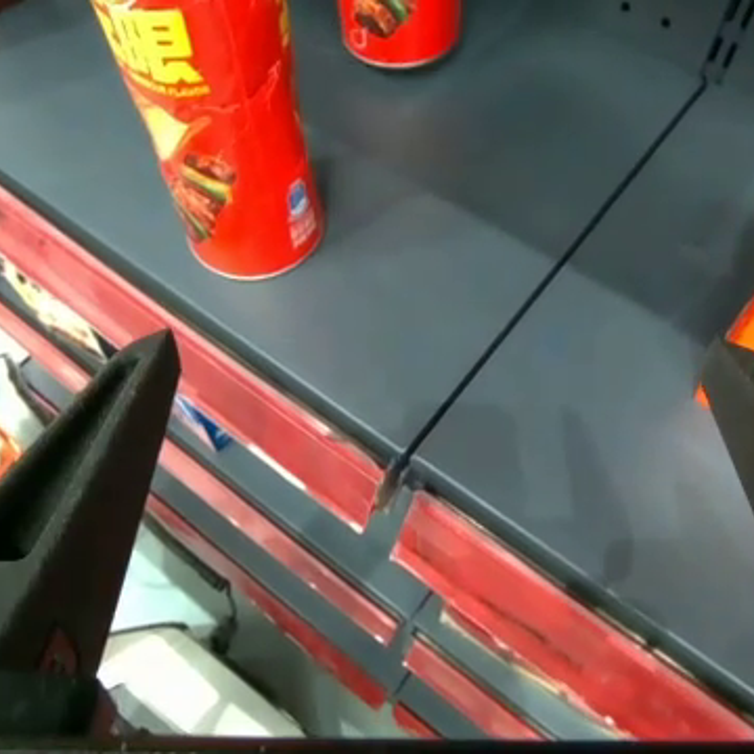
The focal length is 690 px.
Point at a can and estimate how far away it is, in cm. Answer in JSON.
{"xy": [403, 32], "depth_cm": 37.3}
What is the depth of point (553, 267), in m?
0.325
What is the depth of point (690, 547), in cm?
25.9
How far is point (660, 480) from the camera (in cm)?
27.2
